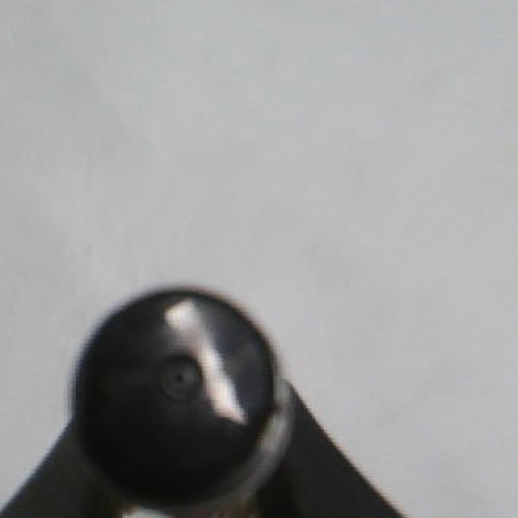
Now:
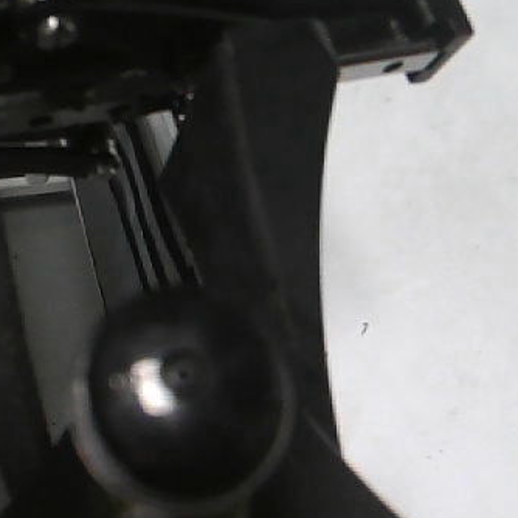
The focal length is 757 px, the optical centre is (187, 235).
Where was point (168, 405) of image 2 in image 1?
moved
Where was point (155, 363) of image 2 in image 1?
moved
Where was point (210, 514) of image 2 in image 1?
on the gripper
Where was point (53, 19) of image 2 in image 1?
out of view
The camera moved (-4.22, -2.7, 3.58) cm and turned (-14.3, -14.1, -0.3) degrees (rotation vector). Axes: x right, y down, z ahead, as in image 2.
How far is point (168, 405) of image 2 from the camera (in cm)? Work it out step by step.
Match in image 1: it moved, so can't triangulate
Depth ~ 7.6 cm
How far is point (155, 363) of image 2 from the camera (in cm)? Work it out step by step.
Match in image 1: it moved, so can't triangulate
Depth ~ 7.7 cm
